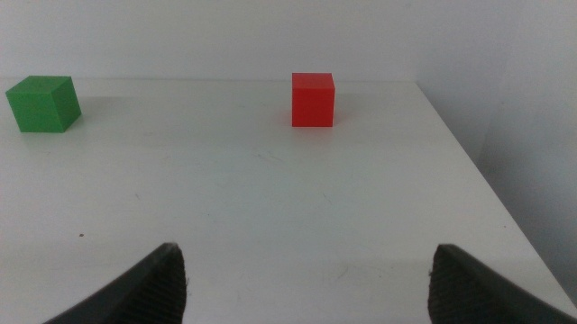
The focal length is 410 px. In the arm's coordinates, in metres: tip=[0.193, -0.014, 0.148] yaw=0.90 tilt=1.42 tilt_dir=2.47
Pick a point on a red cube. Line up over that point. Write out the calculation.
Red cube: pixel (314, 99)
Spot straight below the gripper: below the picture
Gap right in the picture ≈ 0.023 m
Gap up in the picture ≈ 0.364 m
Picture right, in the arm's axes = (cos(yaw), sin(yaw)) = (cos(0.90), sin(0.90)) = (0.622, 0.783)
Picture up, in the arm's axes = (-sin(yaw), cos(yaw)) = (-0.783, 0.622)
Move = gap right × picture right + gap up × picture up = 0.023 × (0.622, 0.783) + 0.364 × (-0.783, 0.622) = (-0.271, 0.244) m
Goal = tip + move = (0.193, -0.014) + (-0.271, 0.244) = (-0.078, 0.230) m
Distance to move = √((-0.271)² + 0.244²) = 0.365 m
Lined up to begin with (within 0.02 m)? 0.365 ≥ 0.02, so no
